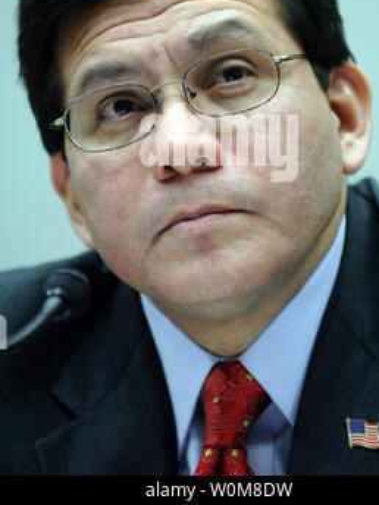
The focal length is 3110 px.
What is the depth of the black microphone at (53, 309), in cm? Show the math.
Edges: (0, 325), (90, 283)
Physical span across the view: about 5.4 cm
Span in the image = sqrt((90 - 0)^2 + (325 - 283)^2) = 99 px
Depth = focal length * physical span / span in the image = 3110 * 5.4 / 99 = 169.6 cm
